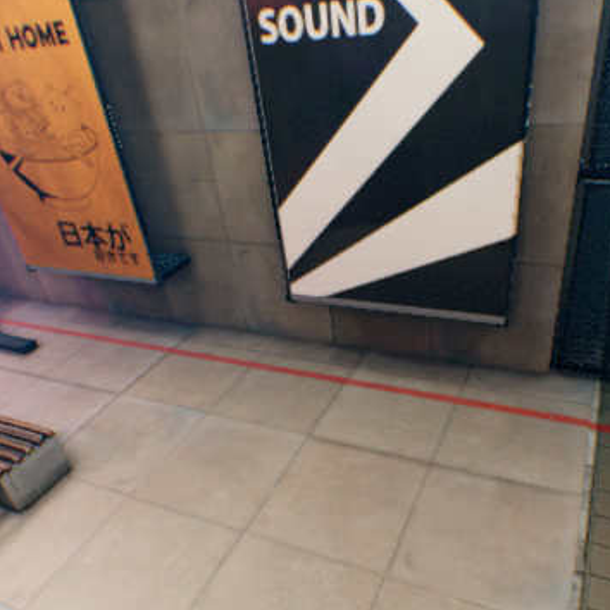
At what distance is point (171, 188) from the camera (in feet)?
27.1

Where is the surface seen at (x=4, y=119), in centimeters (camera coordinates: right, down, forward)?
(-393, -236, 785)

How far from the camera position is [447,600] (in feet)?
14.2

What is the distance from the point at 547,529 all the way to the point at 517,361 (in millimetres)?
2587

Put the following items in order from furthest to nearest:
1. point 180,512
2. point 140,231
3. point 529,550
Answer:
point 140,231 > point 180,512 > point 529,550

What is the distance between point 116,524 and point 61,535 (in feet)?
1.87

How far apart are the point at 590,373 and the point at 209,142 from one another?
18.7ft

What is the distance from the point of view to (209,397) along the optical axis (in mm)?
7452

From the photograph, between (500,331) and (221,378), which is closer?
(500,331)

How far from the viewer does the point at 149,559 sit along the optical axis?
16.9 ft

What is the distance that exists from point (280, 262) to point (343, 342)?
1.47m

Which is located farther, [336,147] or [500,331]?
[500,331]

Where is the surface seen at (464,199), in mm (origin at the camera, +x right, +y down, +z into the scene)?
(1570, -994, 5504)

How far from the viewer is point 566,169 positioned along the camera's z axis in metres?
5.77

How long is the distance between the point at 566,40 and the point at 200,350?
6039mm

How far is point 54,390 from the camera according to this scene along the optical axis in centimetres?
812

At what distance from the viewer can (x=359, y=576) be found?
15.3 feet

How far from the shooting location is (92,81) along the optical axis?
690 centimetres

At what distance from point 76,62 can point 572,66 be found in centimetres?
534

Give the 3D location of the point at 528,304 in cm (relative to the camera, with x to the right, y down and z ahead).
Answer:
(270, 2, 658)

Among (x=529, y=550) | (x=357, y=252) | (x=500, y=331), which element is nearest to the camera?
(x=529, y=550)

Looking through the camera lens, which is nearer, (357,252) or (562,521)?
(562,521)

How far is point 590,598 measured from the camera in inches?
165
